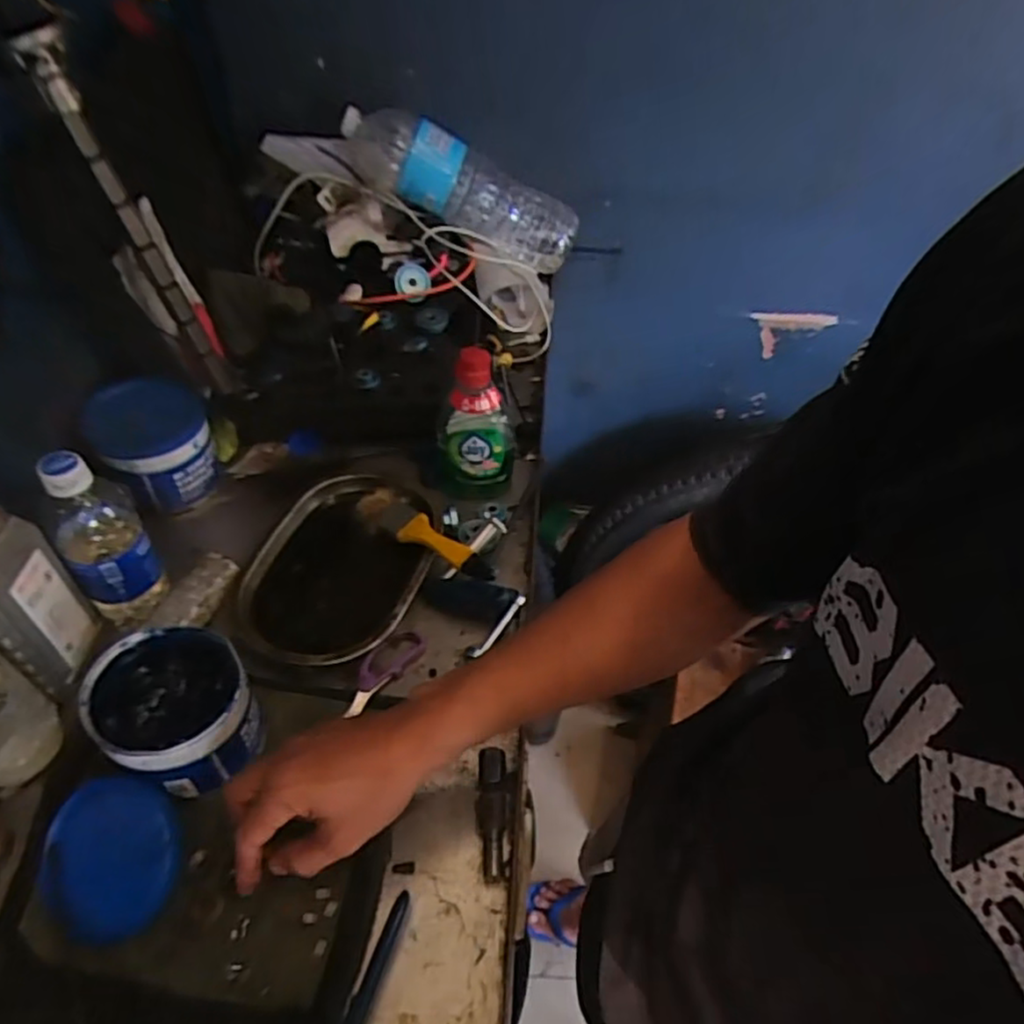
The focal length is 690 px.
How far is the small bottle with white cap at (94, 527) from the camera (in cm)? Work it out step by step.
Edge pixels: (55, 450), (141, 621)
Real span ≈ 15.4 cm
Apparent span = √((141 - 55)² + (621 - 450)²) = 191 px
Distance = focal length · real span / apparent span = 690 · 15.4 / 191 = 55.6 cm
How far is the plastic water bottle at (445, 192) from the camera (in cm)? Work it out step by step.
Edge pixels: (342, 123), (574, 243)
Real span ≈ 33.2 cm
Apparent span = √((574 - 342)² + (243 - 123)²) = 261 px
Distance = focal length · real span / apparent span = 690 · 33.2 / 261 = 87.8 cm
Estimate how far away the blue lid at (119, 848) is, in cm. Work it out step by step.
Edge pixels: (110, 776), (110, 943)
Real span ≈ 11.2 cm
Apparent span = 943 - 776 = 167 px
Distance = focal length · real span / apparent span = 690 · 11.2 / 167 = 46.3 cm
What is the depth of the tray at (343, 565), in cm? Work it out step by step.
Edge pixels: (246, 571), (428, 571)
Real span ≈ 17.1 cm
Apparent span = 428 - 246 = 182 px
Distance = focal length · real span / apparent span = 690 · 17.1 / 182 = 64.8 cm
